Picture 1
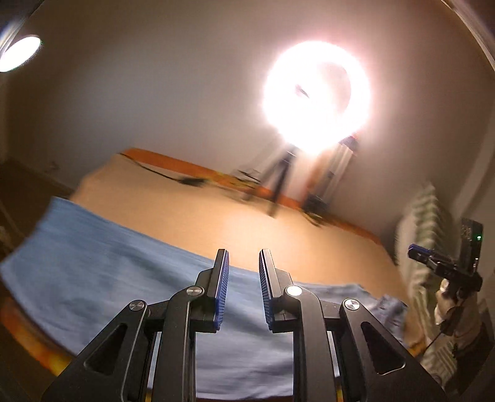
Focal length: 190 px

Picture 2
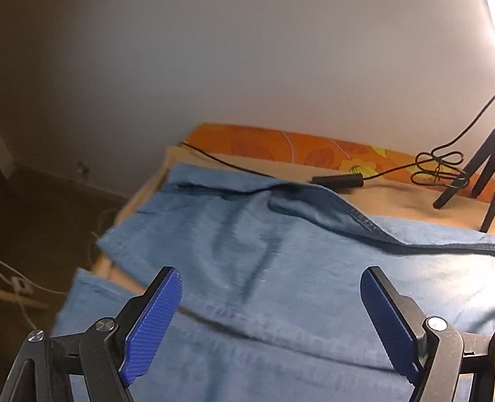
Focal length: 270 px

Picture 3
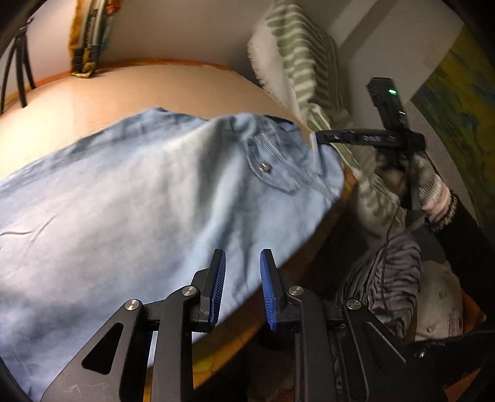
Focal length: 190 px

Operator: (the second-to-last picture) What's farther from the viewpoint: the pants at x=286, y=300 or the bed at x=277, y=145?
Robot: bed
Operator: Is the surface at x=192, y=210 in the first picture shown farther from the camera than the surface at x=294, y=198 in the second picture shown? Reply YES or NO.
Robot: YES
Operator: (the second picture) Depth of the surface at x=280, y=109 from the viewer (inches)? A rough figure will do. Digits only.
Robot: 16
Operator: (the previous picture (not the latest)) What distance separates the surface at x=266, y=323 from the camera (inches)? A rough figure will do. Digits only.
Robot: 9
